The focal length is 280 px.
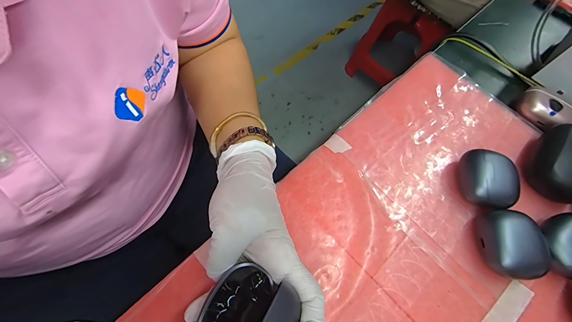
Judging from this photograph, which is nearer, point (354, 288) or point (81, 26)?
point (81, 26)

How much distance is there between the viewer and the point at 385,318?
0.227m

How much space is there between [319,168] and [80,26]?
212 mm

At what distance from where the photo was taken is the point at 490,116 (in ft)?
1.071

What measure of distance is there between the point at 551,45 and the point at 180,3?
512mm

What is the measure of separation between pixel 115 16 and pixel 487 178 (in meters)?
0.325

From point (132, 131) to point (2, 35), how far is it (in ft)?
0.346

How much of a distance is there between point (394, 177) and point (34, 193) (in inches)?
11.79

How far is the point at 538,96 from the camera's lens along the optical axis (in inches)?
12.63

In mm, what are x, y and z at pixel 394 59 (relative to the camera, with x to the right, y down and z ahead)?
(555, -515, 1421)

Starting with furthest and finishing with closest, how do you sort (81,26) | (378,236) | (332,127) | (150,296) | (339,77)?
(339,77)
(332,127)
(378,236)
(150,296)
(81,26)

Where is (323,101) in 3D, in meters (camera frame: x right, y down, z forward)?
(0.162, -0.258, 1.207)

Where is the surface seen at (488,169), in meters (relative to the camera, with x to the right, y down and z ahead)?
(0.188, 0.008, 0.259)

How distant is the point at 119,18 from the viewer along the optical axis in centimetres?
18.3

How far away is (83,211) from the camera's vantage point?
27.5cm

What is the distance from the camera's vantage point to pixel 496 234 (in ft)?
0.793

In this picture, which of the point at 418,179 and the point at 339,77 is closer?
the point at 418,179

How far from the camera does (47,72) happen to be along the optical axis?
0.551 feet

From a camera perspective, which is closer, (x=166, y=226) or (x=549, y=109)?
(x=549, y=109)

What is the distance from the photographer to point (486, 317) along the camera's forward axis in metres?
0.234

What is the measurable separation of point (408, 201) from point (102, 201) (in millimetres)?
308

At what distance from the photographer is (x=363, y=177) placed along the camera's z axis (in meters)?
0.277

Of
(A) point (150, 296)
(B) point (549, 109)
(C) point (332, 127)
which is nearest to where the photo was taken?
(A) point (150, 296)
